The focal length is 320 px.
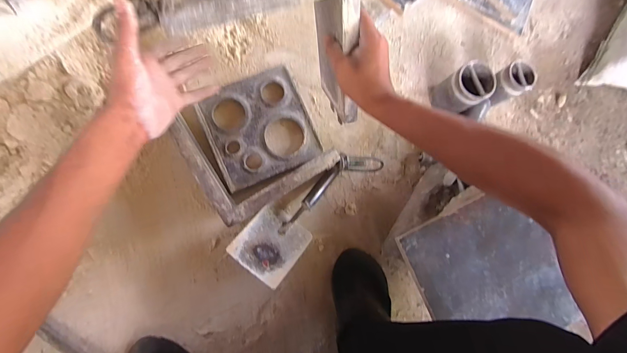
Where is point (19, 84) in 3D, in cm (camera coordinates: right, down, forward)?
(-47.6, -14.9, 50.3)

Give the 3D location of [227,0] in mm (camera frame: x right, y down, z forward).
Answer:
(-89, -183, 324)

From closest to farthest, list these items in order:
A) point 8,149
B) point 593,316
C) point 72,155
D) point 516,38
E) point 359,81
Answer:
point 593,316, point 72,155, point 359,81, point 8,149, point 516,38

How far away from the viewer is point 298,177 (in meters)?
0.522

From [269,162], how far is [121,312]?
0.370 meters

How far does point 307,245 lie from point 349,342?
0.603ft

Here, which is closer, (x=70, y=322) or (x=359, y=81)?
(x=359, y=81)

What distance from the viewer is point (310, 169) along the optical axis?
1.725ft

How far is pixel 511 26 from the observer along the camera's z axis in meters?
0.719

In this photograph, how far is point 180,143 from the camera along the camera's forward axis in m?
0.494

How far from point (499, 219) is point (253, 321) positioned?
0.457m

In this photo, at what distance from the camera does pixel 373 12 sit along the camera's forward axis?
63.9 cm

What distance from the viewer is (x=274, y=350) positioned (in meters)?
0.591

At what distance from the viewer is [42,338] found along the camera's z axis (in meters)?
0.506

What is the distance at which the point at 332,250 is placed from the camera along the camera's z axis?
2.033 ft

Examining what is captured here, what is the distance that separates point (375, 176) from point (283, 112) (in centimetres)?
23.0

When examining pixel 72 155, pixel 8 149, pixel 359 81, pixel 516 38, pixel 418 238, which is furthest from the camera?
pixel 516 38

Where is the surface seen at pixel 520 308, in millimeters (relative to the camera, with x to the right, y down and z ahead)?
(317, 202, 490)

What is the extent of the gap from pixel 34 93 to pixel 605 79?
1147 millimetres

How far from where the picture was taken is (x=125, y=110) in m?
0.320

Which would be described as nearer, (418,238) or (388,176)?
(418,238)

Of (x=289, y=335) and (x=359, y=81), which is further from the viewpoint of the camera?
(x=289, y=335)

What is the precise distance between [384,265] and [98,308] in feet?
1.729
